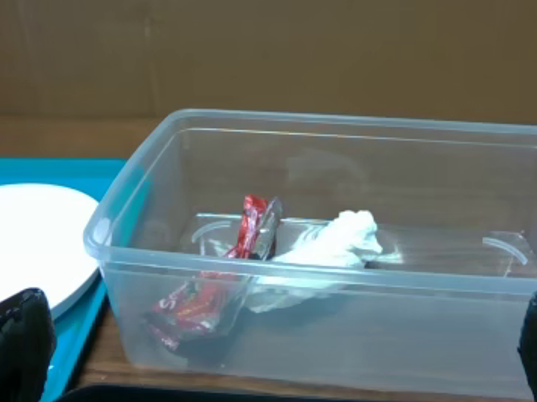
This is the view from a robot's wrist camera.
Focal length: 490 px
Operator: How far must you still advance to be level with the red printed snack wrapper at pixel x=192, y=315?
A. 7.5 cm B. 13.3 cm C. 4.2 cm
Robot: B. 13.3 cm
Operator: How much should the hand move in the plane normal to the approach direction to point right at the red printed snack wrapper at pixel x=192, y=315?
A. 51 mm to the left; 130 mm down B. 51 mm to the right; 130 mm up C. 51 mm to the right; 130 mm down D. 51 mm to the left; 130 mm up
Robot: A. 51 mm to the left; 130 mm down
